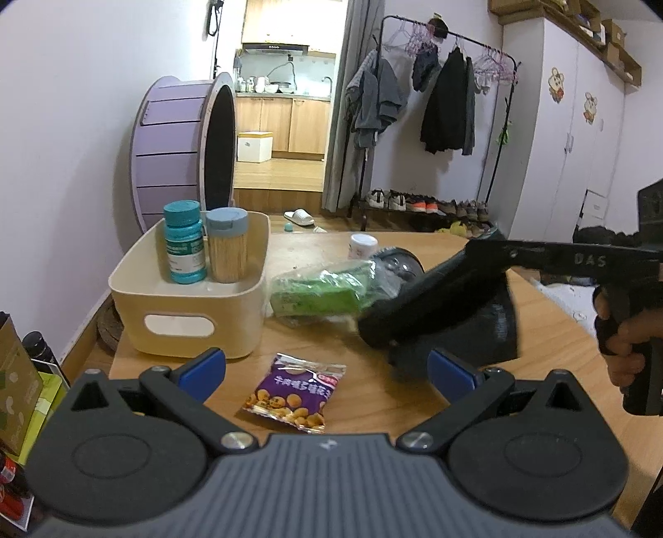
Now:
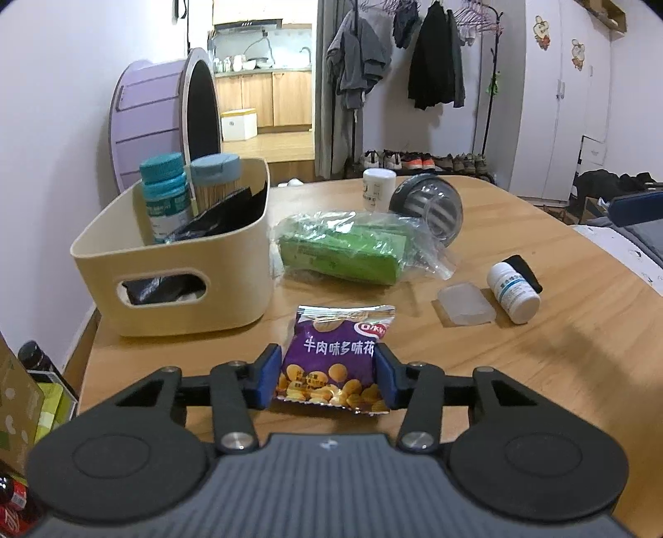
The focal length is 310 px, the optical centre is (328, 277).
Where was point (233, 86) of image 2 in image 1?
[253, 107]
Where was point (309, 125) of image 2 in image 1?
[322, 155]
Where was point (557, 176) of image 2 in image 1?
[557, 229]
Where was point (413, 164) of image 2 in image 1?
[417, 206]
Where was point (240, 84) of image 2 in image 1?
[261, 106]
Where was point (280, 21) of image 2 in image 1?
[306, 48]
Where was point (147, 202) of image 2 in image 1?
[167, 241]
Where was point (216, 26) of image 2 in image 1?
[244, 44]
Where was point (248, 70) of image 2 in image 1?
[269, 93]
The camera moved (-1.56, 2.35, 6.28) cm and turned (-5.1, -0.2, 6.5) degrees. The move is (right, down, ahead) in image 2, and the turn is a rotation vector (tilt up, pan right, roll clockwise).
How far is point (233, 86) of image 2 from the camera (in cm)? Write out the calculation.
Same point in image 1: (253, 107)
Lens distortion: too large to triangulate
Depth: about 277.6 cm
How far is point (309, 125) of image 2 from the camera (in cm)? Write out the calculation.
Same point in image 1: (322, 155)
Lens distortion: too large to triangulate
Depth: about 309.3 cm
